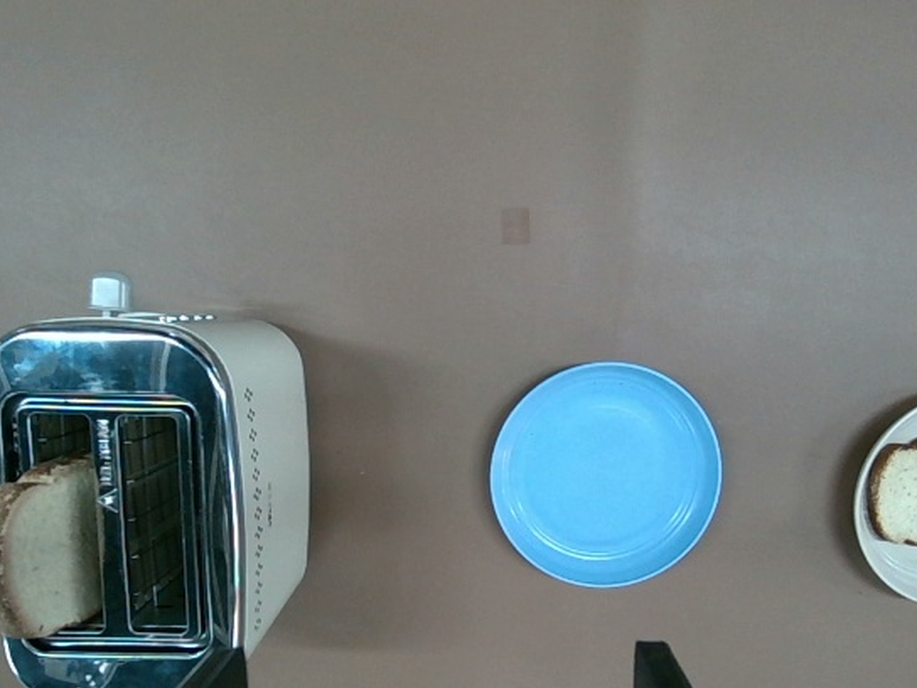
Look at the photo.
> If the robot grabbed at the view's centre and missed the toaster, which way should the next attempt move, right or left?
left
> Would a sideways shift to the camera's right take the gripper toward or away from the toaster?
away from
